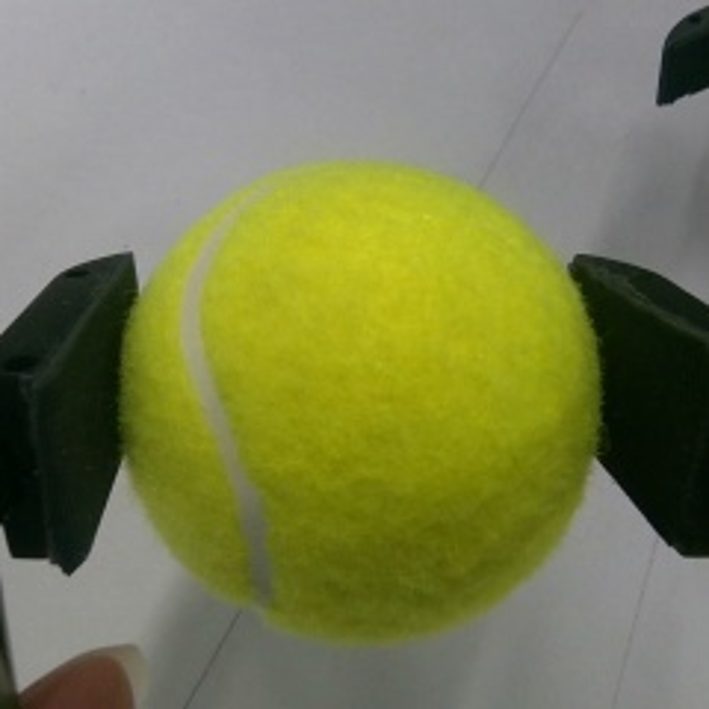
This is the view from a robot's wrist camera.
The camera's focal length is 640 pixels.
- how wide would u say the fuzzy yellow tennis ball is
Measure in cm. No need to be exact. Number only.
= 7
- Depth of the fuzzy yellow tennis ball from the viewer (cm)? No need to be exact. Number only.
= 8
